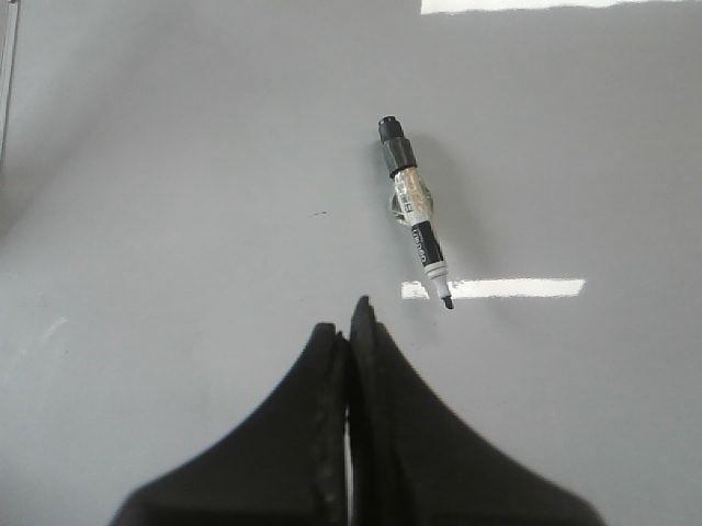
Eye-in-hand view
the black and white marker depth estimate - 14.0 inches.
